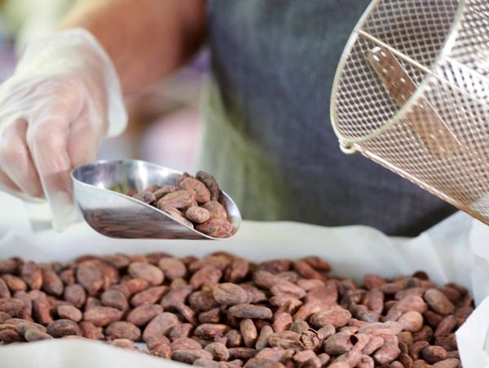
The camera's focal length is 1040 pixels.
what depth is the metal scoop at
A) 0.75 m B) 0.30 m C) 1.19 m D) 0.47 m
A) 0.75 m
